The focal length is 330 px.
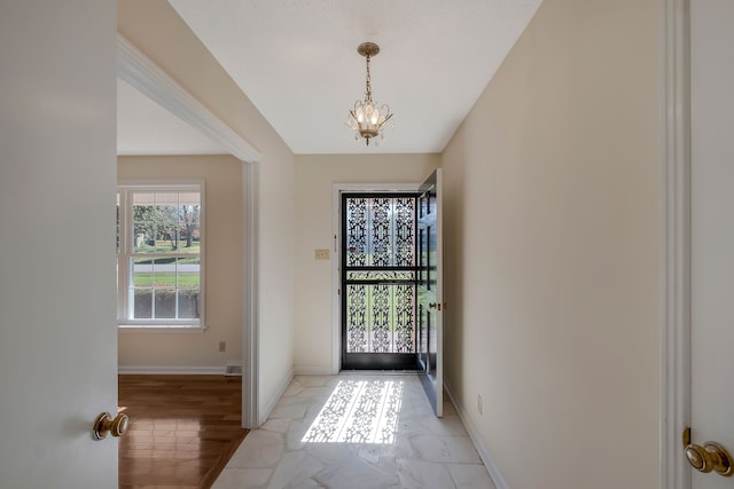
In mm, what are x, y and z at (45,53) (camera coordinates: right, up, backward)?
(-664, 395, -683)

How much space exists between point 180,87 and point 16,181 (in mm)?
1124

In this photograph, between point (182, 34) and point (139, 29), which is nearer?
point (139, 29)

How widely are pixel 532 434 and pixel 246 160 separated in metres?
2.45

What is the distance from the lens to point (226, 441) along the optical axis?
2.46 meters

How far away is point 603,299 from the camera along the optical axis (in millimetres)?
1062

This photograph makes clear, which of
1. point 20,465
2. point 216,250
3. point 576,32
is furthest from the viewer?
point 216,250

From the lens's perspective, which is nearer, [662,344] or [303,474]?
[662,344]

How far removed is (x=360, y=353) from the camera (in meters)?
3.91

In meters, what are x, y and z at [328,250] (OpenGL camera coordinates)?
(-0.43, -0.06, -3.74)

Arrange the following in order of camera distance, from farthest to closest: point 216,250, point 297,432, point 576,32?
point 216,250 > point 297,432 > point 576,32

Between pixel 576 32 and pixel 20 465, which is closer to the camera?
pixel 20 465

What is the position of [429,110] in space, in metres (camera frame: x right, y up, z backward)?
(0.49, 1.05, -2.59)

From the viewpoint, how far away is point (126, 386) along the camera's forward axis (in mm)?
3443

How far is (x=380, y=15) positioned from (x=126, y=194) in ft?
11.9

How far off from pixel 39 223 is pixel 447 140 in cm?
320

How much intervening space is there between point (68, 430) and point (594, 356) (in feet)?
4.84

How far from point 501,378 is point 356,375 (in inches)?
83.8

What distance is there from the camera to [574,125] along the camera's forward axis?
1.22 meters

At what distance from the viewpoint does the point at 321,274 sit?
3.75 meters

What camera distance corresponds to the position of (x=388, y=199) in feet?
12.7

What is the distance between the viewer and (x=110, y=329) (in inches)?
34.8

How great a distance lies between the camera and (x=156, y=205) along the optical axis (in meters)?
3.82
